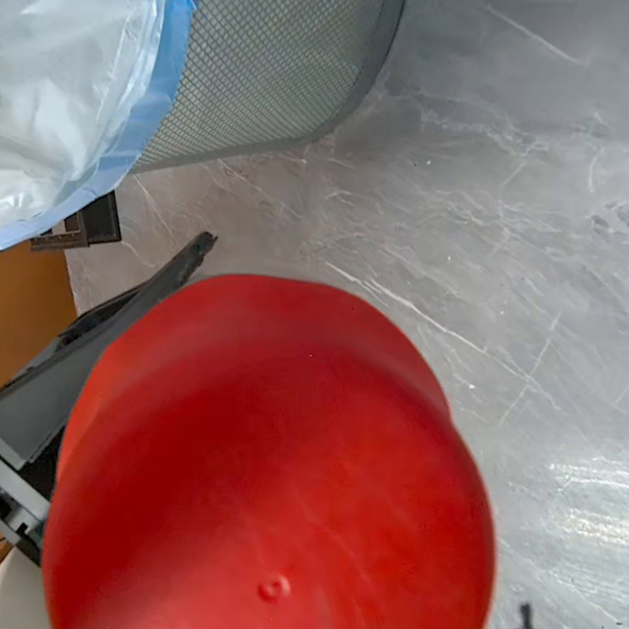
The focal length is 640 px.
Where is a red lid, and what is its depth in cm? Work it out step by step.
Location: (266, 563)
Opposite edges: (56, 489), (492, 580)
Size in pixels = sqrt((492 - 56)^2 + (580 - 489)^2) = 445 px
Real size: about 6.2 cm
Depth = focal length * real size / size in pixels = 640 * 6.2 / 445 = 8.9 cm
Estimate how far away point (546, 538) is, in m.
0.353
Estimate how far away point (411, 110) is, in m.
0.370
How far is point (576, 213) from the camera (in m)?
0.309
